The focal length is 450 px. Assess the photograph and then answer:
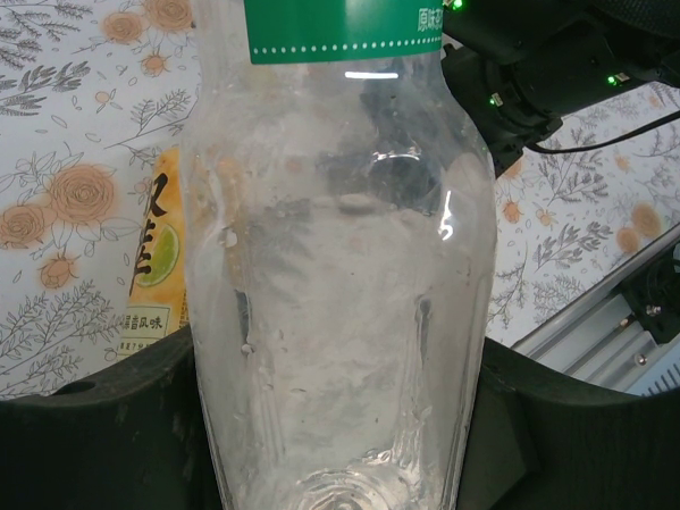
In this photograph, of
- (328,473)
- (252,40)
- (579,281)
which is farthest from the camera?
(579,281)

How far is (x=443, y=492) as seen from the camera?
92 mm

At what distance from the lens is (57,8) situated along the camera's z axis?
1.072 feet

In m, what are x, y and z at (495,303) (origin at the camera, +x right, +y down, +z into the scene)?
(0.135, 0.042, 0.389)

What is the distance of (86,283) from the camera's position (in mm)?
289

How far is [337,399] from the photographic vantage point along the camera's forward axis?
0.079 m

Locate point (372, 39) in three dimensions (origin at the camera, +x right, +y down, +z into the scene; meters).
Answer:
(0.005, -0.030, 0.062)

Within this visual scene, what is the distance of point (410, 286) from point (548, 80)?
7.33 inches

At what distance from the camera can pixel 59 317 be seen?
0.915 ft

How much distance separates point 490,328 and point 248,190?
349 millimetres

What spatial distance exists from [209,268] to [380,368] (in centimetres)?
3.5

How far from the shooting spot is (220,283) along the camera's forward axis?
0.077m

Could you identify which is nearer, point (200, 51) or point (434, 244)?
point (434, 244)

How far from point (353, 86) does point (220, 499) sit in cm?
9.1

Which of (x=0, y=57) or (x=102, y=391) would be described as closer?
(x=102, y=391)

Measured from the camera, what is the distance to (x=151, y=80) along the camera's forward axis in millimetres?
337

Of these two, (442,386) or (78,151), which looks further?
(78,151)

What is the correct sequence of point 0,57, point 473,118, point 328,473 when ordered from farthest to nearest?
point 0,57 → point 473,118 → point 328,473

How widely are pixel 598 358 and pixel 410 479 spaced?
0.397m

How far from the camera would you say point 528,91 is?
224mm

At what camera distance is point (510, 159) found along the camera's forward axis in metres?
0.308

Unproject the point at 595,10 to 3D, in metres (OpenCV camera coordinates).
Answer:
(0.101, -0.096, 0.174)

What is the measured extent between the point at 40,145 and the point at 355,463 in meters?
0.323
